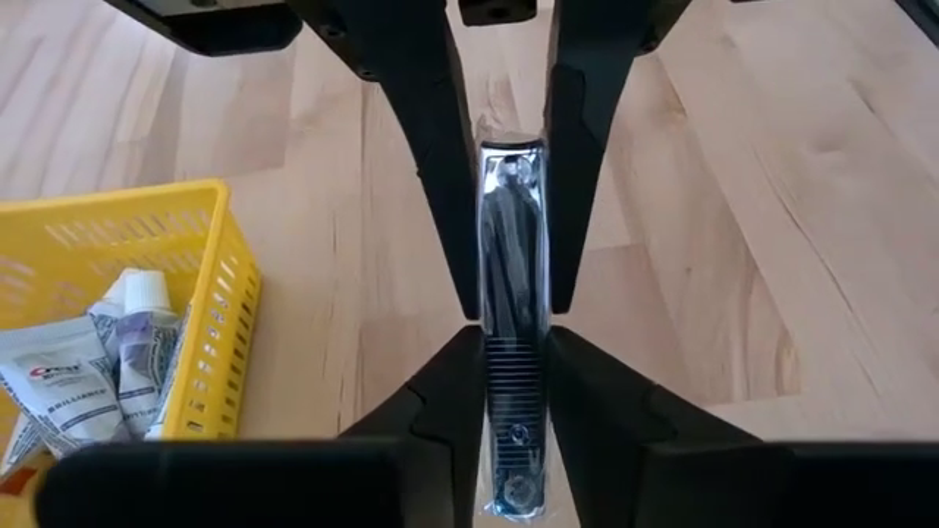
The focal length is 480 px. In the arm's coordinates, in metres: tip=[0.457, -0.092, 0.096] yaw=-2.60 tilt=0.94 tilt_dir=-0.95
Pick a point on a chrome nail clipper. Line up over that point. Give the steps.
Chrome nail clipper: at (511, 251)
Where the gripper would land: (517, 351)
Offset right in the image ~ 0.001 m
Offset up in the image ~ 0.013 m
Image right, in the arm's axes = (cos(yaw), sin(yaw)) = (cos(-2.60), sin(-2.60)) = (-0.857, -0.516)
Image up, in the arm's axes = (-sin(yaw), cos(yaw)) = (0.516, -0.857)
Move = offset right * image right + offset up * image up = 0.001 * (-0.857, -0.516) + 0.013 * (0.516, -0.857) = (0.006, -0.012) m
Goal = tip + move = (0.457, -0.092) + (0.006, -0.012) = (0.463, -0.104) m
Length of the move = sqrt(0.006**2 + (-0.012)**2) = 0.013 m
Lined up before moving (within 0.02 m)? 0.013 < 0.02, so yes
